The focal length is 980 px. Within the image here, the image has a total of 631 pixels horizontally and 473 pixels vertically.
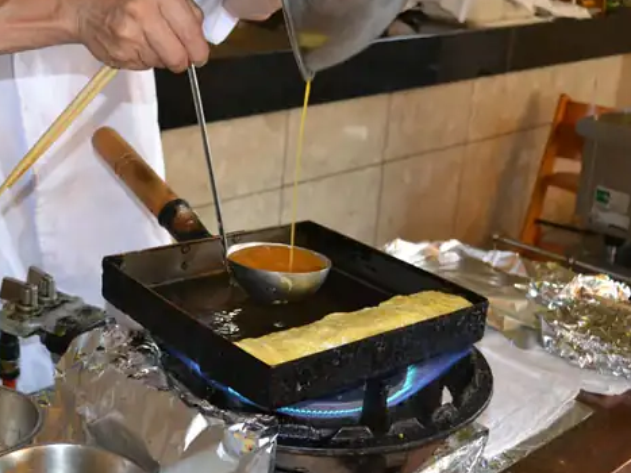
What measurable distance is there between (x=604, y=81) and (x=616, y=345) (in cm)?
230

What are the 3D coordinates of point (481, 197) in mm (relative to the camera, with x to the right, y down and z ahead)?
(508, -118, 3046)

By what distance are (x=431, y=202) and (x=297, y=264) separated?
1.77 metres

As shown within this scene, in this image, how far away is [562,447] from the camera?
114 centimetres

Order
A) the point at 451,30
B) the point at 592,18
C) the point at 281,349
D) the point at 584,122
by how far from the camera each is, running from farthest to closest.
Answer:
the point at 592,18 > the point at 451,30 > the point at 584,122 > the point at 281,349

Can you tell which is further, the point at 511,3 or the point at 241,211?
the point at 511,3

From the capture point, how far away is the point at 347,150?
248cm

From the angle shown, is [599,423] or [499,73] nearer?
[599,423]

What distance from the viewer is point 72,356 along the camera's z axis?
3.18ft

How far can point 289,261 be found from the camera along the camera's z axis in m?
1.10

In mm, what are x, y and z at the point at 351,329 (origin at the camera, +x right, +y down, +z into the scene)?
(35, 89, 947)

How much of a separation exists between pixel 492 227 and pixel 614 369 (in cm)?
188

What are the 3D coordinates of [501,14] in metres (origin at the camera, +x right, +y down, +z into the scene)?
(0.53, -0.63, 2.82)

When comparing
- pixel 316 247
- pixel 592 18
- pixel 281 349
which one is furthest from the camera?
pixel 592 18

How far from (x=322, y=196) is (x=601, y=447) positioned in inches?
54.6

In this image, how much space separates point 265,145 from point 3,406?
138 centimetres

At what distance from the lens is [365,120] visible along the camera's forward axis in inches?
97.9

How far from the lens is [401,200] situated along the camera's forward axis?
2.72 meters

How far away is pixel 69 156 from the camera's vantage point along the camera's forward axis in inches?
53.0

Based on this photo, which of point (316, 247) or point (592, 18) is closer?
point (316, 247)

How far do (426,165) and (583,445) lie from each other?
1.66 m

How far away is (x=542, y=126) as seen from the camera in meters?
3.17

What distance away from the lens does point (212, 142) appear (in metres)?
2.13
